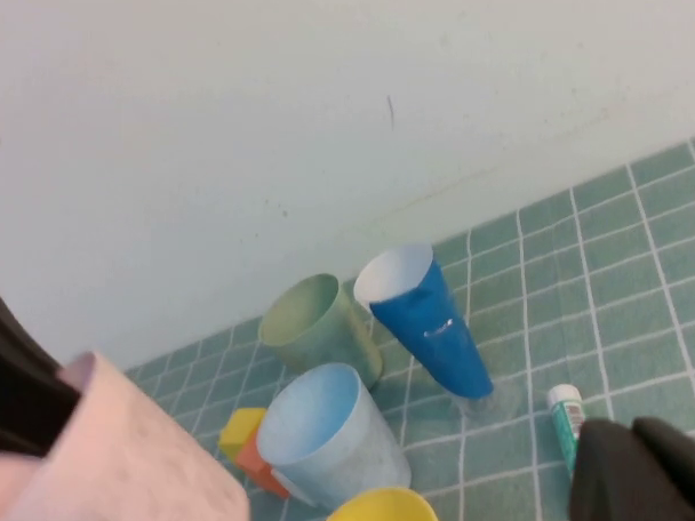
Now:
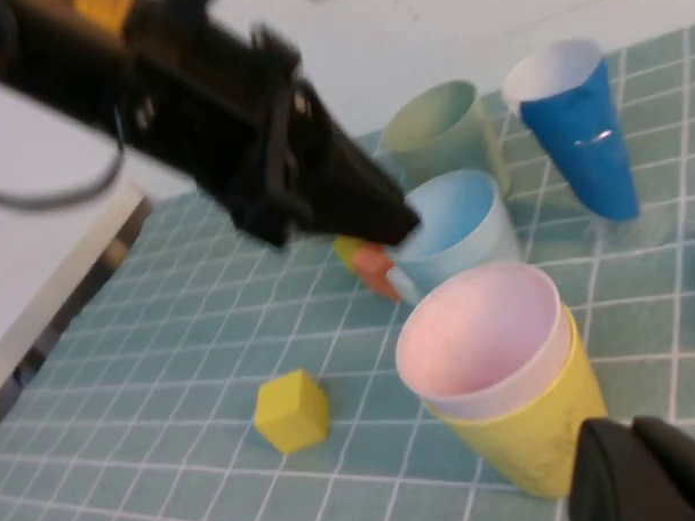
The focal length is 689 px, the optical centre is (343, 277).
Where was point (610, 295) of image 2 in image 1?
[478, 473]
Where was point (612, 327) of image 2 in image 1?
[482, 506]
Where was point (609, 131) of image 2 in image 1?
[452, 320]
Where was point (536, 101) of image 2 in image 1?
[382, 301]
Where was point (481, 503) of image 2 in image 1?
out of view
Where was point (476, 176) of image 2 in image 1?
[340, 370]
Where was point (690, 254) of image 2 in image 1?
[541, 425]
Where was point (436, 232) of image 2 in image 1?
[311, 425]
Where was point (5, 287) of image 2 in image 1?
out of view
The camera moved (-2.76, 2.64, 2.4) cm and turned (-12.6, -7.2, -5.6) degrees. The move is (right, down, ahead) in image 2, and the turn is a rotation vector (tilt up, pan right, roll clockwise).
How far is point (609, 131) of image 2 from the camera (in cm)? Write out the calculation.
Same point in image 1: (452, 320)
Lens distortion: small
Corrected for the turn = (452, 320) rotated by (12.6, 7.2, 5.6) degrees = (547, 182)
Shift in x = 547 − 609 = -62 px
Pixels from centre = 547 − 343 = 204 px
Depth = (focal length × move right − pixels from centre × move ahead) ÷ shift = (689 × (-2.76) − 204 × 2.4) ÷ (-62) = (-1901.64 − 489.6) ÷ (-62) = -2391.24 ÷ (-62) = 38.6 cm
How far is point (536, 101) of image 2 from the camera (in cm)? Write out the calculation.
Same point in image 1: (382, 301)
Lens distortion: small
Corrected for the turn = (382, 301) rotated by (12.6, 7.2, 5.6) degrees = (476, 155)
Shift in x = 476 − 536 = -60 px
Pixels from centre = 476 − 343 = 133 px
Depth = (focal length × move right − pixels from centre × move ahead) ÷ shift = (689 × (-2.76) − 133 × 2.4) ÷ (-60) = (-1901.64 − 319.2) ÷ (-60) = -2220.84 ÷ (-60) = 37.0 cm
